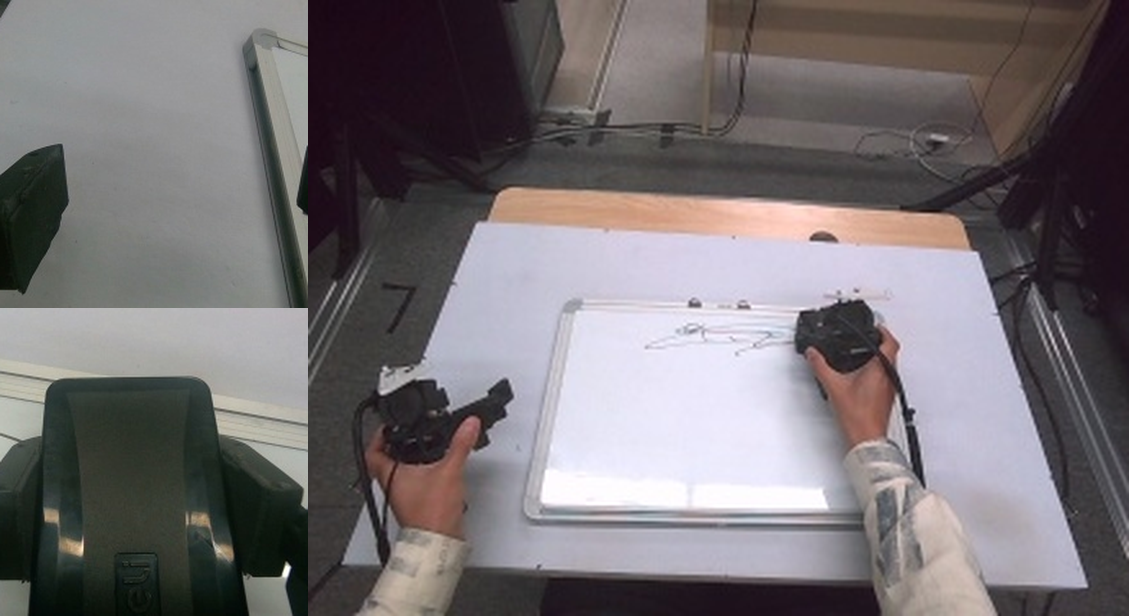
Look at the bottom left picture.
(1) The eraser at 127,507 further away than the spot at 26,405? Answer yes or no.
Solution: No.
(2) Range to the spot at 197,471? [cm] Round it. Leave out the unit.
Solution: 8
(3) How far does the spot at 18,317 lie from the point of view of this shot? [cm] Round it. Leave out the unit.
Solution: 15
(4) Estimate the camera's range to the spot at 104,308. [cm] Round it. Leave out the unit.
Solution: 16
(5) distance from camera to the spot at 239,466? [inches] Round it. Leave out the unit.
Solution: 3
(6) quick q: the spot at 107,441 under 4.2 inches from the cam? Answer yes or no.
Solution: Yes.
